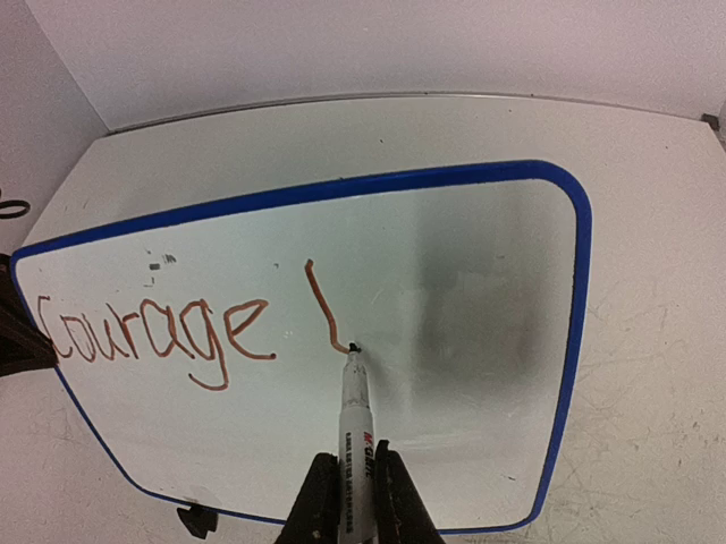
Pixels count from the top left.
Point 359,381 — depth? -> Depth: 12.7 centimeters.
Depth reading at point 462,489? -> It's 18.6 centimeters away.
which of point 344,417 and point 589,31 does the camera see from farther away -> Point 589,31 is deeper.
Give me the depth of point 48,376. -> I'd say 36.5 centimeters.
